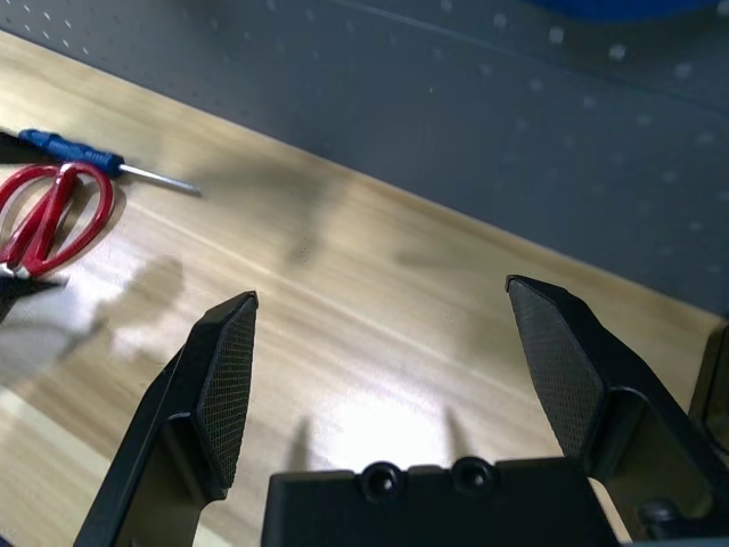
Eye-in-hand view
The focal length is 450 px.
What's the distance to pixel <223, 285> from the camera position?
Approx. 25.5 centimetres.
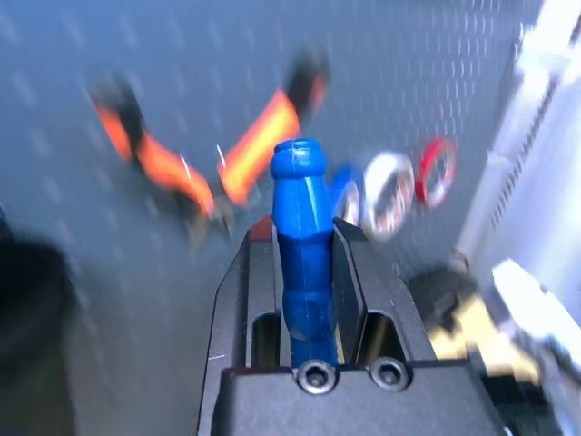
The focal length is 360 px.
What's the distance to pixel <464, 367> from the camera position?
Approx. 6.0 centimetres.
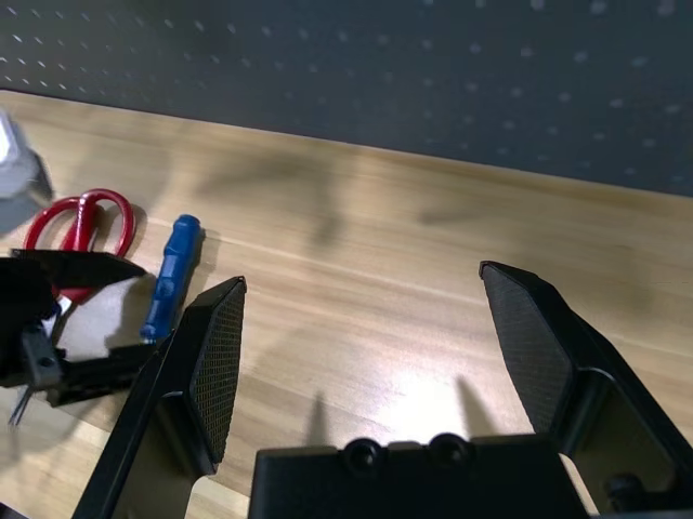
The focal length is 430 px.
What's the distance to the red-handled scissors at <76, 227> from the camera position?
Approx. 28.2 centimetres.
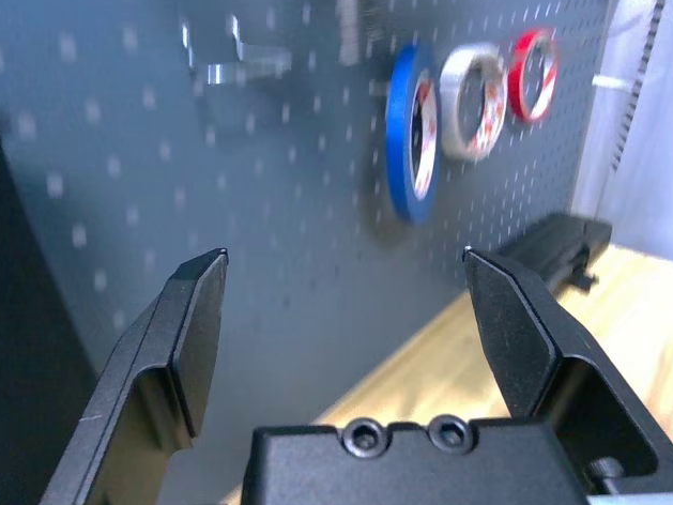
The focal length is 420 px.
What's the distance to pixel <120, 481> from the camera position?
Approx. 6.2 centimetres.
